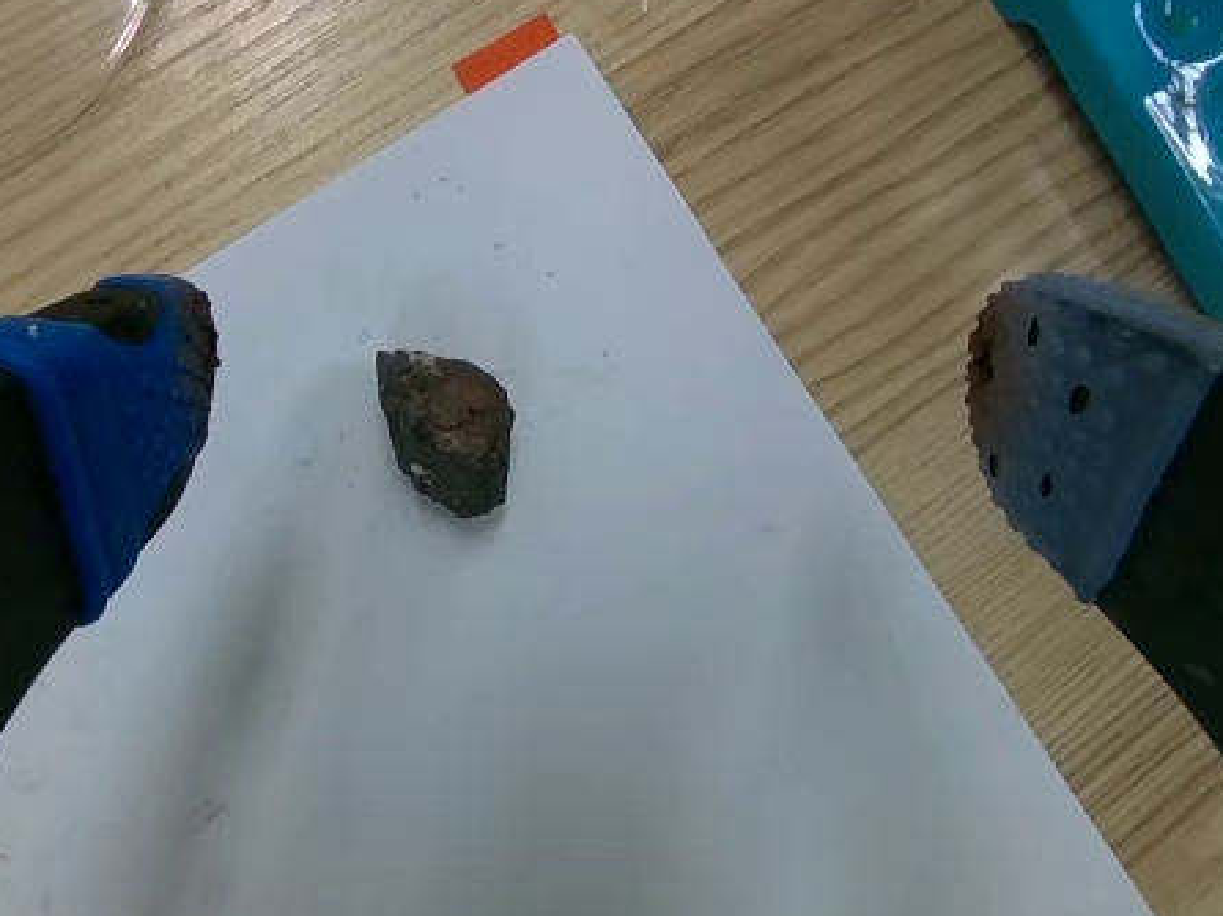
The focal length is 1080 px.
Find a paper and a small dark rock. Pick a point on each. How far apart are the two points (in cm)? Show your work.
Paper: pixel (659, 755), depth ≈ 17.8 cm
Small dark rock: pixel (445, 431), depth ≈ 15.8 cm
Difference in the image plane ≈ 6.5 cm
Depth difference = 17.8 - 15.8 = 2.0 cm
Straight-line distance = √(difference in the image plane² + depth difference²) = √(6.5² + 2.0²) = 6.8 cm
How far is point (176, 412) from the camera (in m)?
0.102
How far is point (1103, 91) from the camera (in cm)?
18.6
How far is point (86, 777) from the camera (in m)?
0.167
